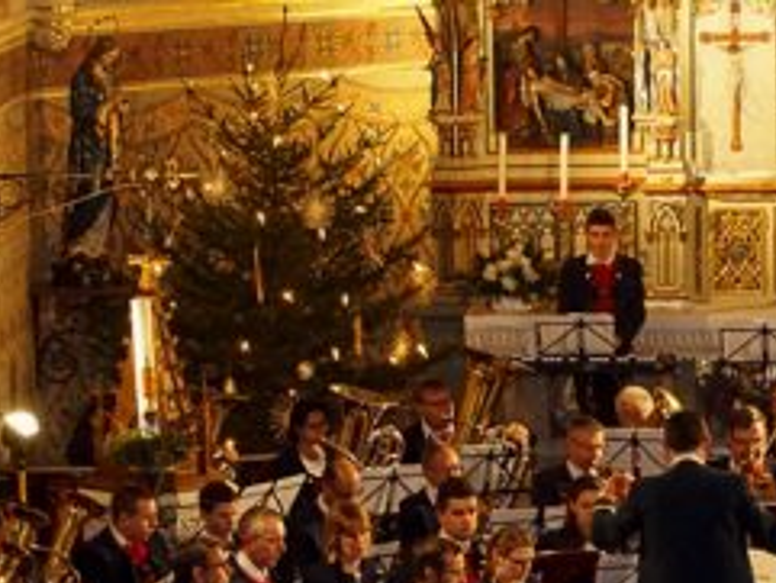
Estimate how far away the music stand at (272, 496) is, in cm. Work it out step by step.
Opposite edges: (239, 495), (306, 481)
True span ≈ 34.0 cm
Span in pixels = √((306 - 239)² + (495 - 481)²) = 68 px
Focal length ≈ 5420 px
Depth = focal length × true span / span in pixels = 5420 × 34.0 / 68 = 2710.0 cm
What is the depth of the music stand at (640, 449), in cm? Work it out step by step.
Opposite edges: (604, 455), (667, 455)
True span ≈ 31.7 cm
Span in pixels = 667 - 604 = 63 px
Depth = focal length × true span / span in pixels = 5420 × 31.7 / 63 = 2727.2 cm
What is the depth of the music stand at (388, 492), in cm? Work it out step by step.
Opposite edges: (359, 485), (426, 484)
True span ≈ 33.8 cm
Span in pixels = √((426 - 359)² + (485 - 484)²) = 67 px
Depth = focal length × true span / span in pixels = 5420 × 33.8 / 67 = 2734.3 cm
